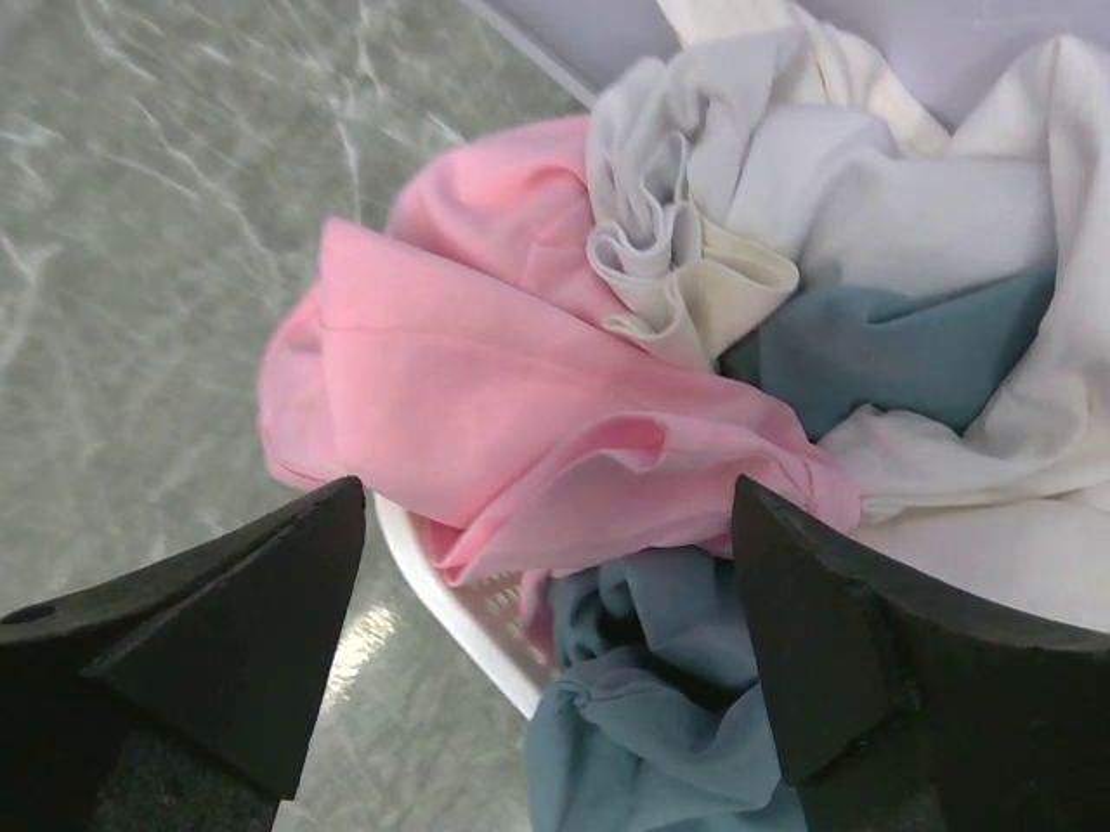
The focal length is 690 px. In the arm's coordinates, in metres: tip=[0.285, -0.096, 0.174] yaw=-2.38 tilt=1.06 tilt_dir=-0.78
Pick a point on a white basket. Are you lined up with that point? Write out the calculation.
White basket: at (479, 616)
Going straight down, the gripper lands at: (556, 505)
Error right in the image ≈ -0.029 m
Error up in the image ≈ -0.035 m
Image right, in the arm's axes = (cos(yaw), sin(yaw)) = (cos(-2.38), sin(-2.38)) = (-0.724, -0.690)
Image up, in the arm's axes = (-sin(yaw), cos(yaw)) = (0.690, -0.724)
Move = error right × image right + error up × image up = -0.029 × (-0.724, -0.690) + (-0.035) × (0.690, -0.724) = (-0.003, 0.045) m
New position = tip + move = (0.285, -0.096) + (-0.003, 0.045) = (0.282, -0.051) m
Length of the move = √((-0.003)² + 0.045²) = 0.045 m
Lined up (within 0.02 m)? 0.045 ≥ 0.02, so no
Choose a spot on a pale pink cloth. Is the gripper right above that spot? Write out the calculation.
Pale pink cloth: at (444, 368)
Going straight down, the gripper lands at: (556, 505)
Error right in the image ≈ -0.033 m
Error up in the image ≈ 0.039 m
Image right, in the arm's axes = (cos(yaw), sin(yaw)) = (cos(-2.38), sin(-2.38)) = (-0.724, -0.690)
Image up, in the arm's axes = (-sin(yaw), cos(yaw)) = (0.690, -0.724)
Move = error right × image right + error up × image up = -0.033 × (-0.724, -0.690) + 0.039 × (0.690, -0.724) = (0.051, -0.005) m
New position = tip + move = (0.285, -0.096) + (0.051, -0.005) = (0.336, -0.101) m
Length of the move = √(0.051² + (-0.005)²) = 0.051 m
Lined up (within 0.02 m)? 0.051 ≥ 0.02, so no
